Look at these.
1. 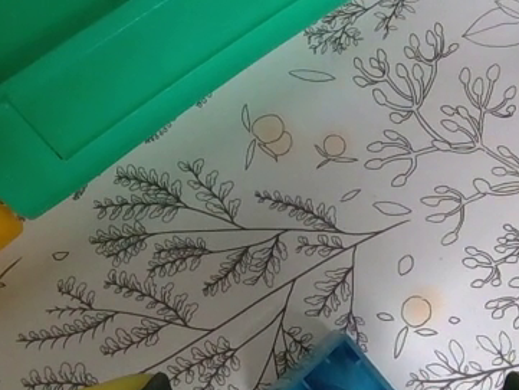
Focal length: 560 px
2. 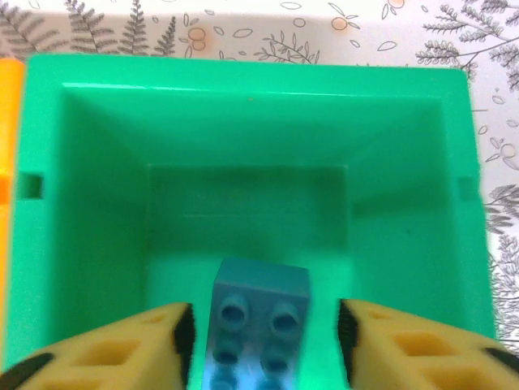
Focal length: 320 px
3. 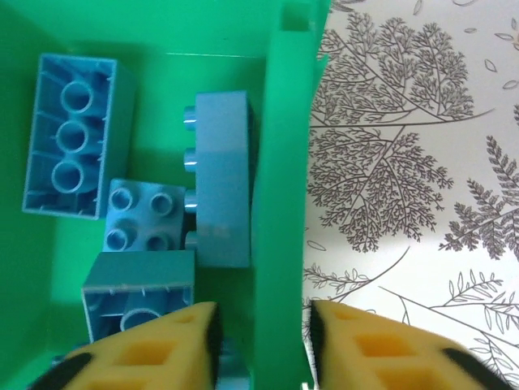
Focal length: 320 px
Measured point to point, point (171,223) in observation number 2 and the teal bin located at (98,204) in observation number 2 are 2.0 in apart.
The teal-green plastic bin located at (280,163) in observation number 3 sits 2.6 in from the camera.
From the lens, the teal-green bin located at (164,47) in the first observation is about 5.2 in away.
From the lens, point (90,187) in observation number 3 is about 5.1 in away.
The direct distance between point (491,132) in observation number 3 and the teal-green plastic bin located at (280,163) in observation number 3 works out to 4.9 in.
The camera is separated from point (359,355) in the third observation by 2.4 in.
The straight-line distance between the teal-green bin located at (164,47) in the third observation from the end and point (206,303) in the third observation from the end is 2.8 in.
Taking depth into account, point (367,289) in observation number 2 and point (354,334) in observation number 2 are 2.4 in apart.
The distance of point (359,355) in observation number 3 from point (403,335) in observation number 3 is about 0.6 in.
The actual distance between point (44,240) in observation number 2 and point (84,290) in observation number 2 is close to 1.0 in.
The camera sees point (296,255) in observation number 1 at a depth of 6.4 in.
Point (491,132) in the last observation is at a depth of 5.5 in.
